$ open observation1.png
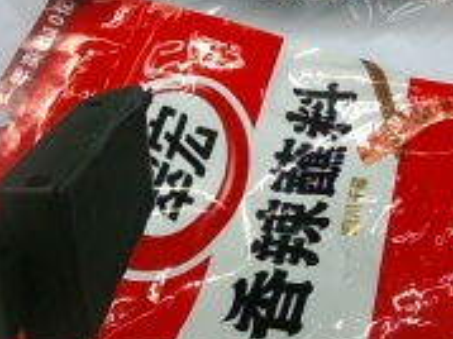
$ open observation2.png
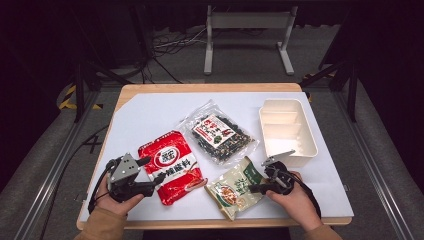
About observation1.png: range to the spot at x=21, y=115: 8.6 inches
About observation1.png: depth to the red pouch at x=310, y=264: 7.2 inches
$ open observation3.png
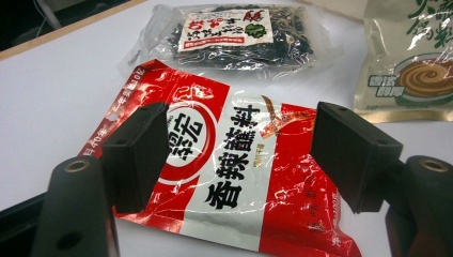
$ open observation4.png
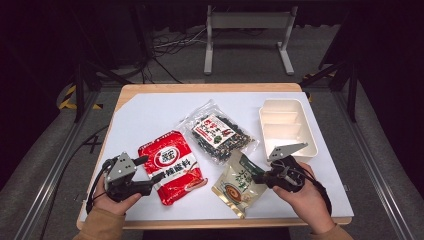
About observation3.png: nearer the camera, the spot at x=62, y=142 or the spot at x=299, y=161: The spot at x=299, y=161
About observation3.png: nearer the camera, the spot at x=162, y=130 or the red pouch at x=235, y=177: The spot at x=162, y=130
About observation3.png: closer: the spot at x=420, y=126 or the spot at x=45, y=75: The spot at x=420, y=126
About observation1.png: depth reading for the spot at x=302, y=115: 8.7 inches
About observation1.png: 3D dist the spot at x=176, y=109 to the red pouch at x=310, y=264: 3.3 inches
